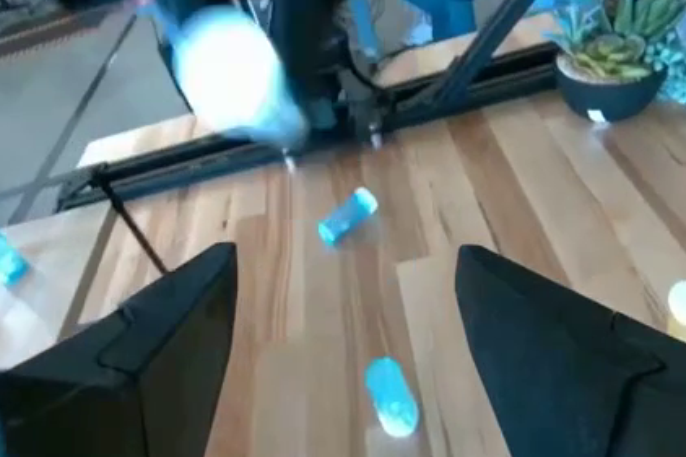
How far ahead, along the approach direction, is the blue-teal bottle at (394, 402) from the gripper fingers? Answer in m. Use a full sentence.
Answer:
In the gripper's forward direction, the gap from the tips to the blue-teal bottle at (394, 402) measures 0.175 m.
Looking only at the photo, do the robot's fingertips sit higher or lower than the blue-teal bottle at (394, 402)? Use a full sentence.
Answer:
In the photo, the robot's fingertips appear higher than the blue-teal bottle at (394, 402).
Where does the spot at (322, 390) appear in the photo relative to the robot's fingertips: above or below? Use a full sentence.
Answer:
The spot at (322, 390) appears below the robot's fingertips in the photo.
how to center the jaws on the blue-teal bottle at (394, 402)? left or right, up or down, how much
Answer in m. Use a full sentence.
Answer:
The planar move that aligns the end effector with the blue-teal bottle at (394, 402) is 0.045 m to the right and 0.198 m down.
